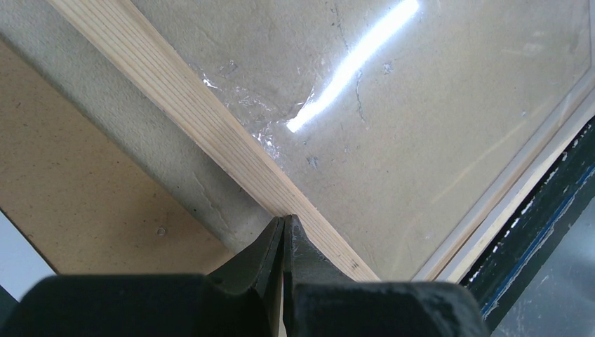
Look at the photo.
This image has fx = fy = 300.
range to the surface at (565, 82) ... 28 cm.
the surface at (419, 104) distance from lens ... 20 cm.
depth excess of the surface at (549, 94) over the surface at (362, 188) ... 8 cm.
estimated depth of the surface at (299, 170) ... 17 cm.
distance from camera to the surface at (339, 130) ... 17 cm.
